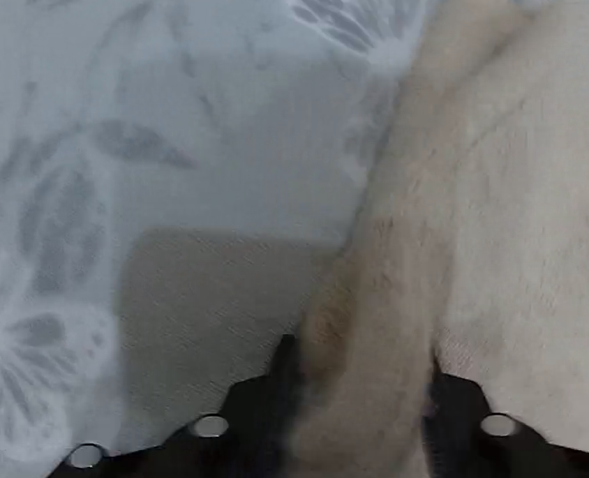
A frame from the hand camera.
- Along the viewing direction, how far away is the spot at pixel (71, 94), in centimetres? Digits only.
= 10.2
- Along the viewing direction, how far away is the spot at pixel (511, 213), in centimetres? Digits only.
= 15.2
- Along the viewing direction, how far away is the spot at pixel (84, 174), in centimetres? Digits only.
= 10.4
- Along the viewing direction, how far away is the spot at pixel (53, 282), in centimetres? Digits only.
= 10.0
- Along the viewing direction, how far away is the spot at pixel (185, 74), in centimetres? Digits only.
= 11.6
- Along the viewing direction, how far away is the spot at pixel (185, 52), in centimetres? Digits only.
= 11.6
